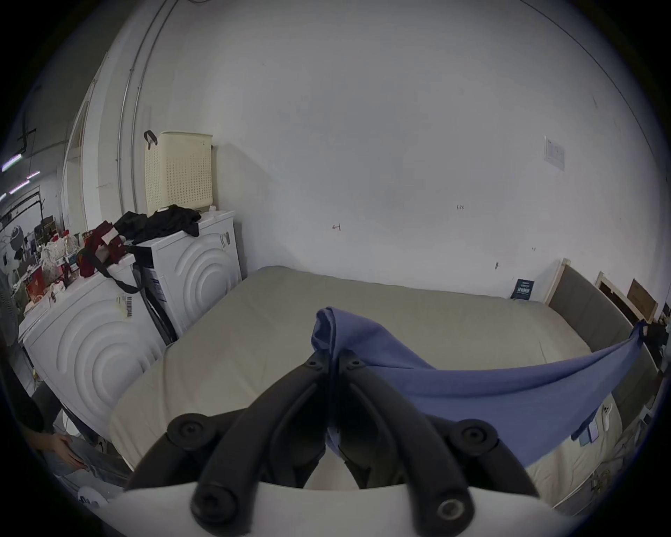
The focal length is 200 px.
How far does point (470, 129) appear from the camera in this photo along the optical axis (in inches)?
26.28

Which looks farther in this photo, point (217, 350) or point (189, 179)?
point (189, 179)

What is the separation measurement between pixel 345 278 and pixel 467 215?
0.764 m

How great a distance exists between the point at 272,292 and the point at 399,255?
0.676 m

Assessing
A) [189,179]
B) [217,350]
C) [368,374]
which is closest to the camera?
[368,374]

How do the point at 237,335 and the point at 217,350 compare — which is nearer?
the point at 217,350

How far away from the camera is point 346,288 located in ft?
3.173

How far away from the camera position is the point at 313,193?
3.236 ft

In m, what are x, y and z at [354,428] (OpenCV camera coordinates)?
(0.009, 0.075, 0.073)

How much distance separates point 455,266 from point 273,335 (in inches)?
38.50

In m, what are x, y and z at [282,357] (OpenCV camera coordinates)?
(-0.168, 0.277, 0.571)

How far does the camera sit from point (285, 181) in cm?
98.8

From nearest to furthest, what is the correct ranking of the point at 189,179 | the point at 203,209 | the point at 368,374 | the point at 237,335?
1. the point at 368,374
2. the point at 237,335
3. the point at 189,179
4. the point at 203,209

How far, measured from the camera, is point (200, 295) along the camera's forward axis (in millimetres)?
813

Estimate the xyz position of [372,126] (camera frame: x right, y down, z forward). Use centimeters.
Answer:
(17.5, -68.7, 78.3)

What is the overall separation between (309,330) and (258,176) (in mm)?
887

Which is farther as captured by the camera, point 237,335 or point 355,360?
point 237,335

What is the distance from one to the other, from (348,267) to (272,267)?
44.3cm

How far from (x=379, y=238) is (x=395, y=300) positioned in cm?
32.9

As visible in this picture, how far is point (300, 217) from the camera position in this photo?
1058 mm

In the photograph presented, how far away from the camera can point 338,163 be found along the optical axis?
0.897 meters

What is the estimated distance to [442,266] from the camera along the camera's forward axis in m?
0.996

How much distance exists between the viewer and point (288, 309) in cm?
78.7
